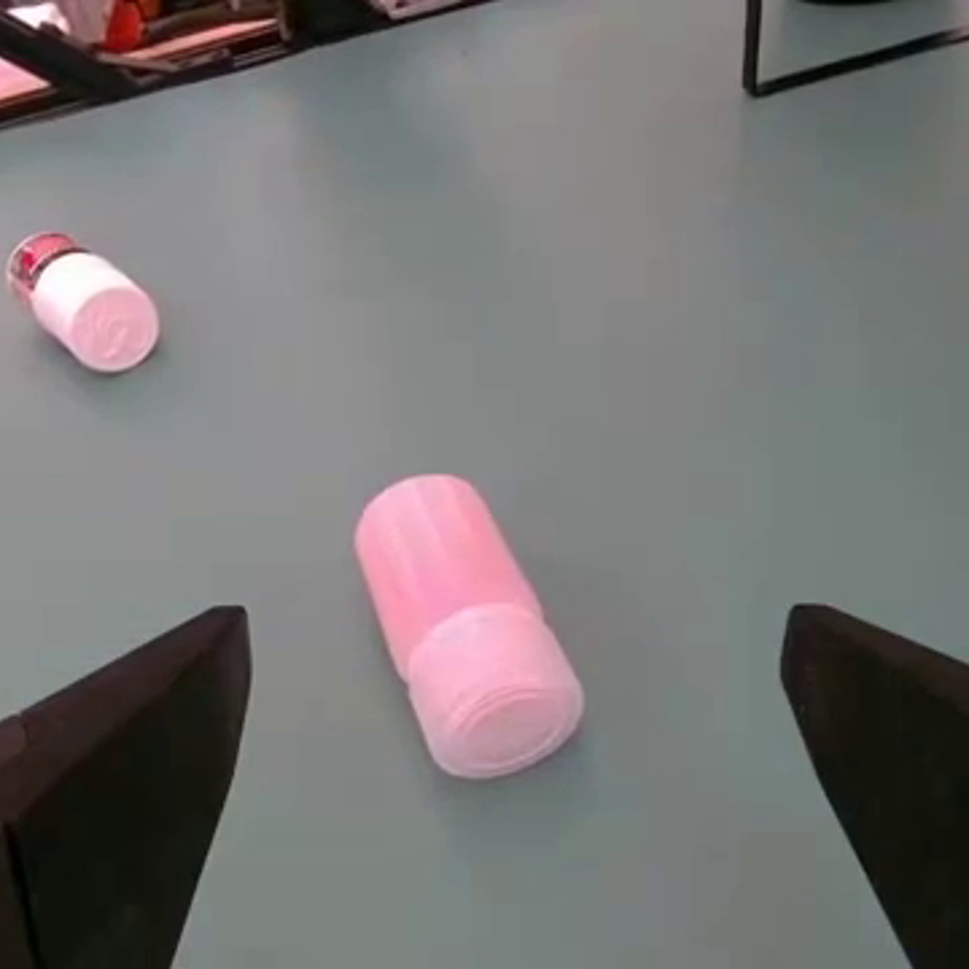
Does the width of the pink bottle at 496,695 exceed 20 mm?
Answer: Yes
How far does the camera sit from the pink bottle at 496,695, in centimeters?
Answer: Approximately 16.3 cm.
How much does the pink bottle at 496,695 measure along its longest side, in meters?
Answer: 0.068 m end to end.
